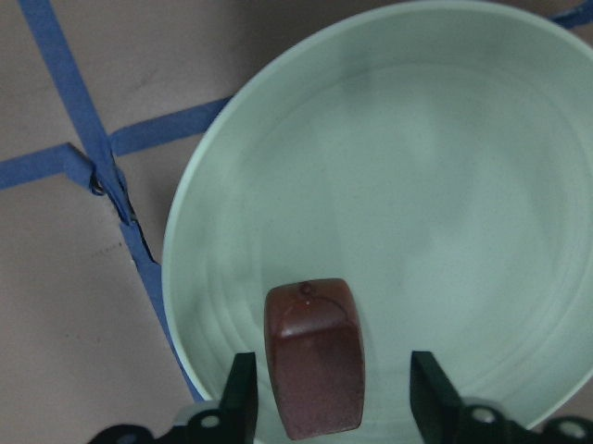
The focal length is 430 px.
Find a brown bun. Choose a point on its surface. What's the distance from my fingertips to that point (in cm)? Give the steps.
Where the fingertips would meet: at (332, 377), depth ≈ 16.0 cm
Brown bun: at (313, 355), depth ≈ 14.9 cm
Forward = object depth − fingertip depth = 14.9 − 16.0 = -1.1 cm
Right of the fingertips ≈ -0.7 cm
Down from the fingertips ≈ -1.2 cm
Total distance = √(forward² + right² + down²) = √((-1.1)² + (-0.7)² + (-1.2)²) = 1.8 cm
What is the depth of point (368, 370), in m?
0.20
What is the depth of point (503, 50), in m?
0.15
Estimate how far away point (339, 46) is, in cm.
13.9
